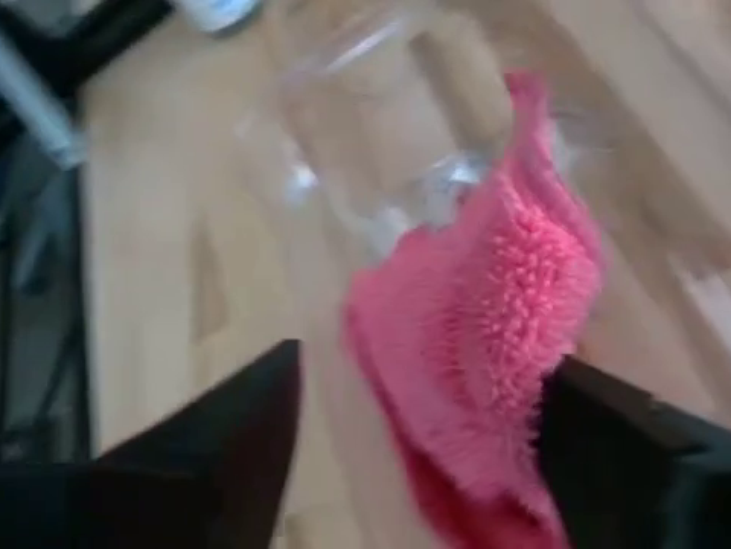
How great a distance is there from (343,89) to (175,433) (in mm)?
332

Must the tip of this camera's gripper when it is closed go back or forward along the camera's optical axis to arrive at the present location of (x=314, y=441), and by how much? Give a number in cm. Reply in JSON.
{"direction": "forward", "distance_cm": 16.9}

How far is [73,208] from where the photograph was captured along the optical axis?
46.9 cm

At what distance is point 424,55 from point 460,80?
3.8cm

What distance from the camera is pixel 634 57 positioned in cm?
26.8

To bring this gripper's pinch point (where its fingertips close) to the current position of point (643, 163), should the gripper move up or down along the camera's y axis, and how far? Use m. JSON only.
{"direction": "up", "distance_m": 0.074}

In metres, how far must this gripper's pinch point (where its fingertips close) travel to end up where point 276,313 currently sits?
0.222

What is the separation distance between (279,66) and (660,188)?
294 mm

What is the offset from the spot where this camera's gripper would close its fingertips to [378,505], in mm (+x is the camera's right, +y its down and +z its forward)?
(-4, 99, 142)

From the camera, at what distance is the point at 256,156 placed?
0.376 metres

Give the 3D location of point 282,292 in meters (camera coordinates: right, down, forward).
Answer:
(-0.054, 0.011, 0.323)

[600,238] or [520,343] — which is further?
[600,238]

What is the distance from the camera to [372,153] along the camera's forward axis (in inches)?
12.91

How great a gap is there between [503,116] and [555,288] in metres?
0.218

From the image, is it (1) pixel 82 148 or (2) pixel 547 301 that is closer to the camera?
(2) pixel 547 301

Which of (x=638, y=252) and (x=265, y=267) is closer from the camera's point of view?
(x=638, y=252)

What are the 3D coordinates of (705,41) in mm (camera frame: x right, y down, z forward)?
(176, -120, 253)

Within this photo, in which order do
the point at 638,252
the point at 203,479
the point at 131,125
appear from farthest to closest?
the point at 131,125 → the point at 638,252 → the point at 203,479

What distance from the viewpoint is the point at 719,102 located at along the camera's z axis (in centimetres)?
24.1

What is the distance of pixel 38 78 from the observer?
504 millimetres

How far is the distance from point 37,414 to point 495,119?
1.299 ft

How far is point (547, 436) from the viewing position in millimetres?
90

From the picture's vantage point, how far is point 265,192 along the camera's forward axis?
35.9 cm

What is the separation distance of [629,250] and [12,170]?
647 mm

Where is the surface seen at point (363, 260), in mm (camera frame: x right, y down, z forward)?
(-1, -9, 303)

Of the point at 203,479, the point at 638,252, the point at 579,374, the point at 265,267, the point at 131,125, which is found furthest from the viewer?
the point at 131,125

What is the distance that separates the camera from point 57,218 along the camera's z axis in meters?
0.480
